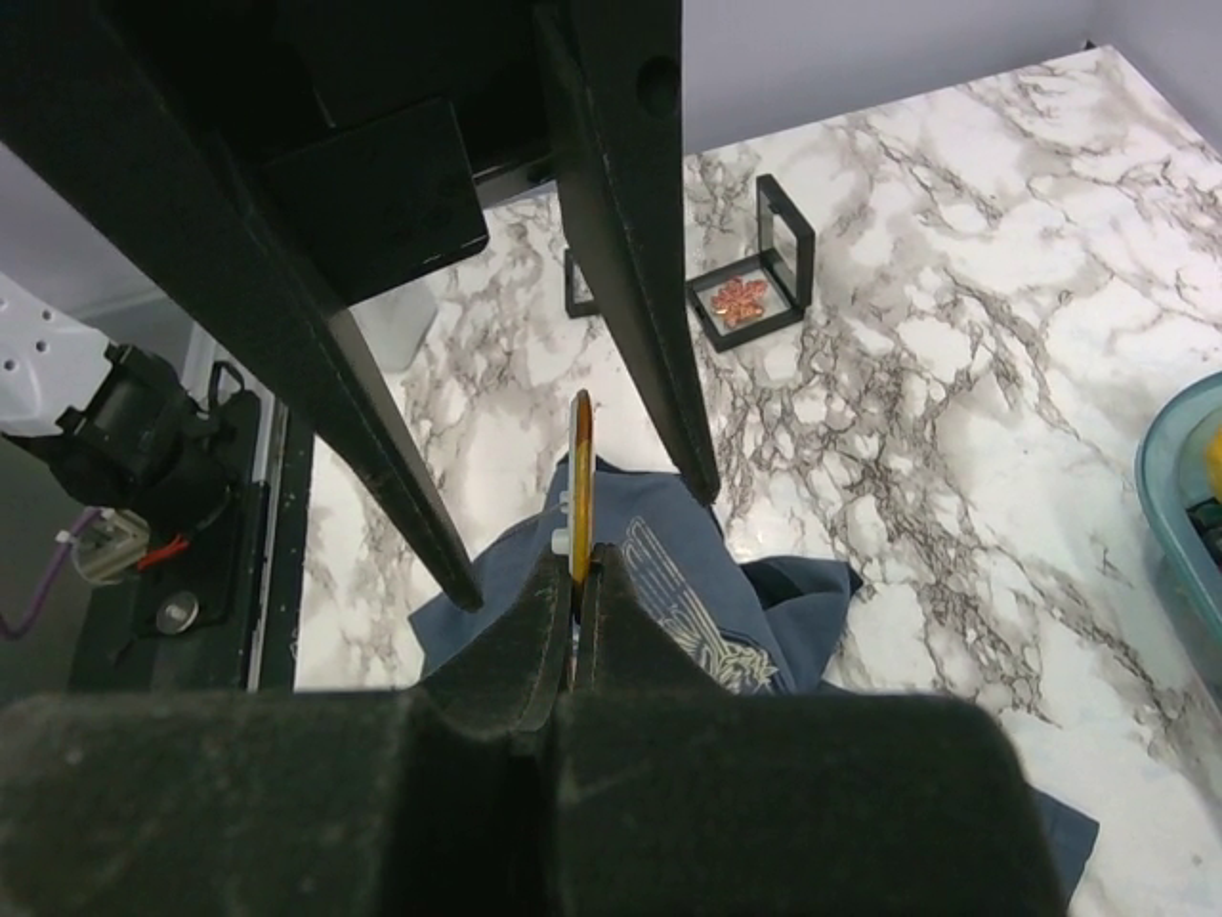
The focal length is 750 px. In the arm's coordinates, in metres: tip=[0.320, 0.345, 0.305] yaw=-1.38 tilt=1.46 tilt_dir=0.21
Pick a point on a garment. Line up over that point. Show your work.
Garment: at (760, 621)
Going straight down, the gripper lands at: (585, 561)
Error right in the image ≈ 0.041 m
Error up in the image ≈ 0.060 m, ignoring height (the point only appears below the landing spot because of the viewpoint)
Image right, in the arm's axes = (cos(yaw), sin(yaw)) = (cos(-1.38), sin(-1.38)) = (0.190, -0.982)
Image up, in the arm's axes = (-sin(yaw), cos(yaw)) = (0.982, 0.190)
Move = error right × image right + error up × image up = 0.041 × (0.190, -0.982) + 0.060 × (0.982, 0.190) = (0.067, -0.029) m
Goal = tip + move = (0.320, 0.345) + (0.067, -0.029) = (0.387, 0.316) m
Distance to move = √(0.067² + (-0.029)²) = 0.073 m
Lined up before the move (within 0.02 m)? 0.073 ≥ 0.02, so no
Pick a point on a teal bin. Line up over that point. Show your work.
Teal bin: at (1173, 486)
Going straight down, the gripper lands at: (585, 561)
Error right in the image ≈ 0.237 m
Error up in the image ≈ 0.112 m
Image right, in the arm's axes = (cos(yaw), sin(yaw)) = (cos(-1.38), sin(-1.38)) = (0.190, -0.982)
Image up, in the arm's axes = (-sin(yaw), cos(yaw)) = (0.982, 0.190)
Move = error right × image right + error up × image up = 0.237 × (0.190, -0.982) + 0.112 × (0.982, 0.190) = (0.155, -0.211) m
Goal = tip + move = (0.320, 0.345) + (0.155, -0.211) = (0.475, 0.134) m
Distance to move = √(0.155² + (-0.211)²) = 0.262 m
Lined up before the move (within 0.02 m)? 0.262 ≥ 0.02, so no
